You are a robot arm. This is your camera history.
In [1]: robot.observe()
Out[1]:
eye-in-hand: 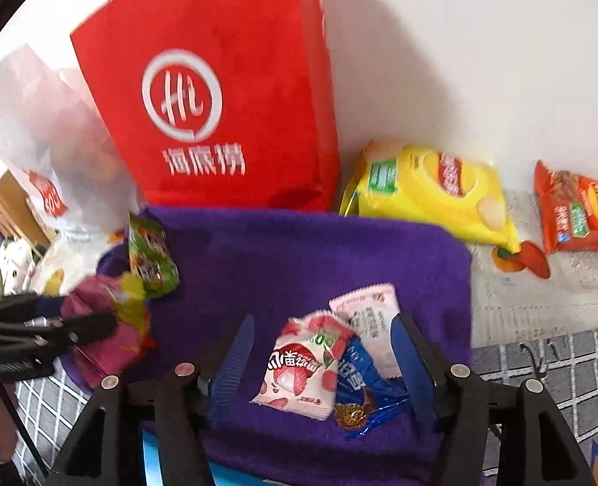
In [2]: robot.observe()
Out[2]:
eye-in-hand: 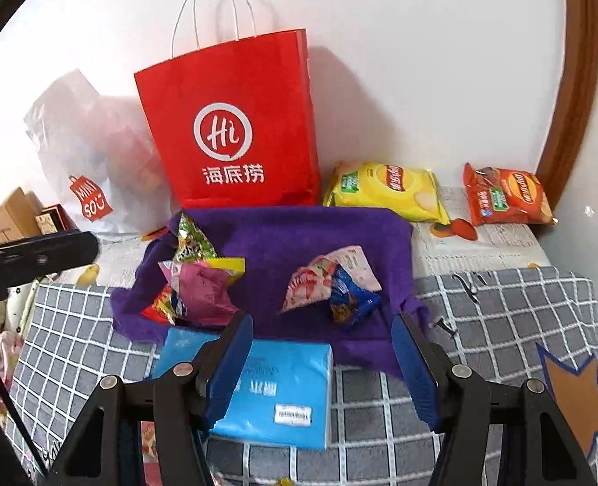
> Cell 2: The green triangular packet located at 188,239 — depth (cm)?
34.5 centimeters
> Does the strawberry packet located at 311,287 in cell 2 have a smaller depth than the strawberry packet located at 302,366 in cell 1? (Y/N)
N
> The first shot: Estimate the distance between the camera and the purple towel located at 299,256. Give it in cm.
24.7 centimeters
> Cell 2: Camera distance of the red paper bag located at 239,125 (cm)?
31.3 centimeters
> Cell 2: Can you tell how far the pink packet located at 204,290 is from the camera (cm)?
25.3 centimeters
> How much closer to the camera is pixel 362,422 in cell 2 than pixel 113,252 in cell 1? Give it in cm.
4.5 centimeters
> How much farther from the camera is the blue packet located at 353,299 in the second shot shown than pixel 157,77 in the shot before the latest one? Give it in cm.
10.2 centimeters
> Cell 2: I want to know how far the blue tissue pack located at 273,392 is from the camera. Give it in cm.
17.8 centimeters
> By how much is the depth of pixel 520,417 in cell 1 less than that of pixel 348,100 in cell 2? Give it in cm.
33.4 centimeters
